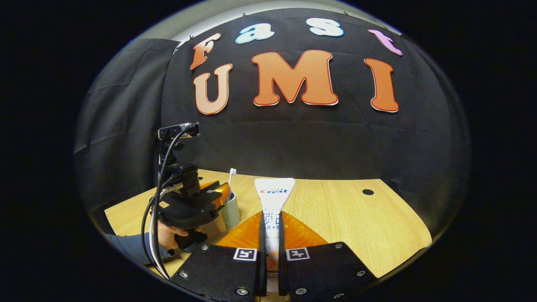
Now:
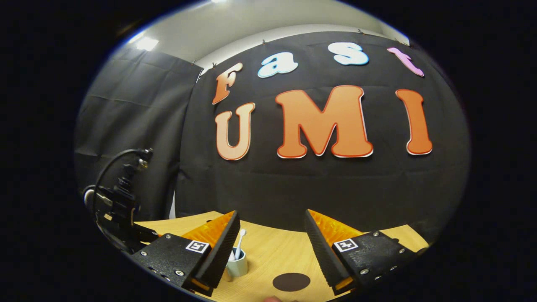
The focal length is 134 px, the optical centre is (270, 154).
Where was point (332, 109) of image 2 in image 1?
[302, 67]
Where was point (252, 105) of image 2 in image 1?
[230, 65]
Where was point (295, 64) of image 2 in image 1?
[272, 33]
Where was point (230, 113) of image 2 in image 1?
[208, 74]
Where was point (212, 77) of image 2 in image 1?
[189, 47]
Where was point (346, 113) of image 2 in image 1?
[314, 70]
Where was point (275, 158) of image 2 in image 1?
[252, 107]
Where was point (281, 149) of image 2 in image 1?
[257, 98]
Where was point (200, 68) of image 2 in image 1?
[177, 42]
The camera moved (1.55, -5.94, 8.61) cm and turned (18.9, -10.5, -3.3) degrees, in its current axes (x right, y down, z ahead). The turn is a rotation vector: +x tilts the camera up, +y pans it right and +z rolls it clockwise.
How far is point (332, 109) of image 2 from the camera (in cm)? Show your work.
Match in image 1: (302, 67)
Lens distortion: too large to triangulate
Estimated depth ≈ 41.5 cm
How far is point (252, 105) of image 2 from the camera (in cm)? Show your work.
Match in image 1: (230, 65)
Lens distortion: too large to triangulate
Estimated depth ≈ 61.6 cm
